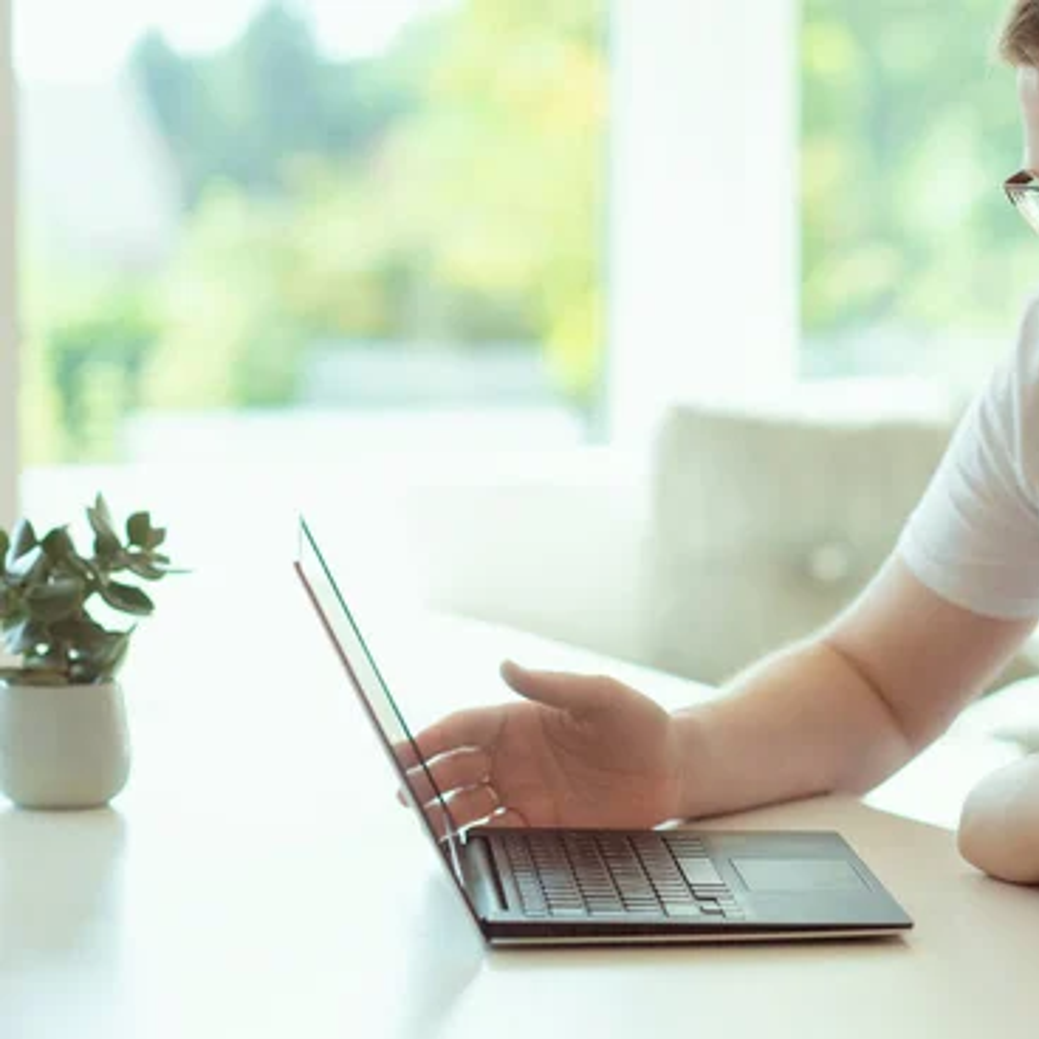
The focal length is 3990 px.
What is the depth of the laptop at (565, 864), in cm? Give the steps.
Opposite edges: (293, 562), (910, 927)
Real size ~ 37.9 cm
Apparent size = sqrt((910 - 293)**2 + (927 - 562)**2) = 717 px
Distance = focal length * real size / apparent size = 3990 * 37.9 / 717 = 210.9 cm
